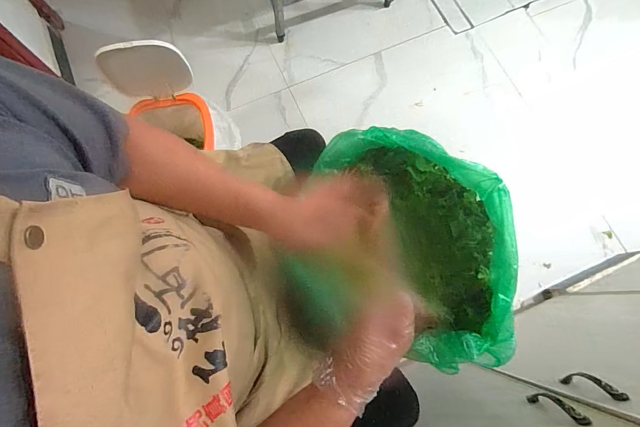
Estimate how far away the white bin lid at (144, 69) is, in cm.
84.9
